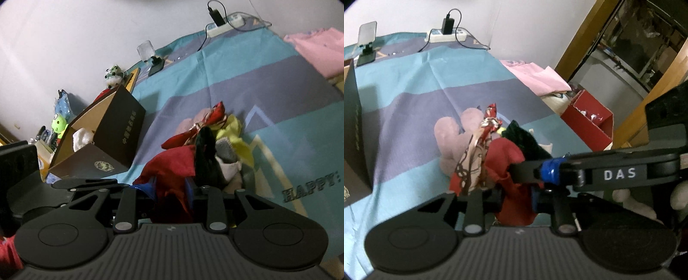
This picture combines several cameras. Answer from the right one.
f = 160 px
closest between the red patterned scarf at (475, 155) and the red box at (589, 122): the red patterned scarf
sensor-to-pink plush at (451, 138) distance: 8.1 inches
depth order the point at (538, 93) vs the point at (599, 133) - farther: the point at (538, 93)
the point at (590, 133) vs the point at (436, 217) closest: the point at (436, 217)
